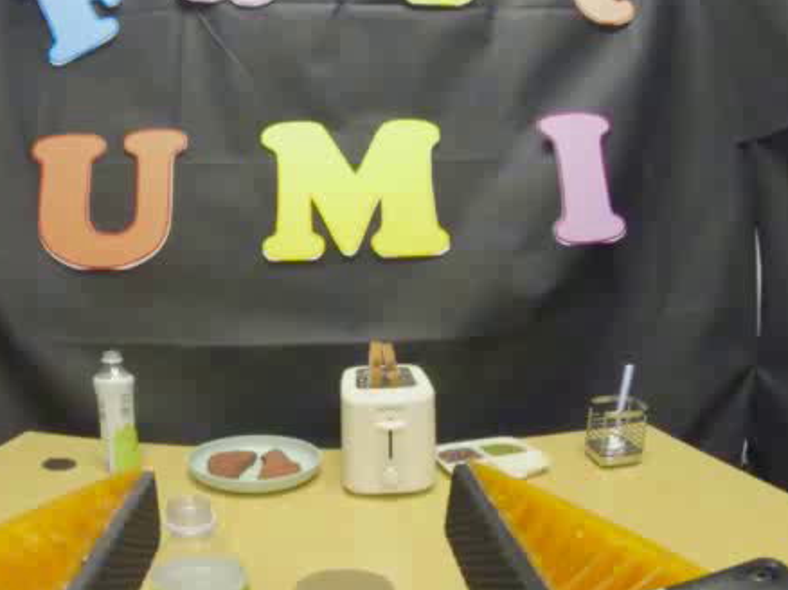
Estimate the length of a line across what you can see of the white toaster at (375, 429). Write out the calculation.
Actual size ≈ 11.9 cm
Edges: (341, 431), (433, 427)
Size in the image = √((433 − 341)² + (431 − 427)²) = 92 px
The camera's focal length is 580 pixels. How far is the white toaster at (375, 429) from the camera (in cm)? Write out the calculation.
Distance = focal length × actual size ÷ size in the image = 580 × 11.9 ÷ 92 = 75.0 cm
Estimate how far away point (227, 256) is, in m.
1.03
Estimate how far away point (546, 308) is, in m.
1.02
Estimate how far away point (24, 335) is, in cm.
98.4
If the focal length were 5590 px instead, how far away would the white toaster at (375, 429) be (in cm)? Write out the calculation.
Distance = focal length × actual size ÷ size in the image = 5590 × 11.9 ÷ 92 = 723.1 cm
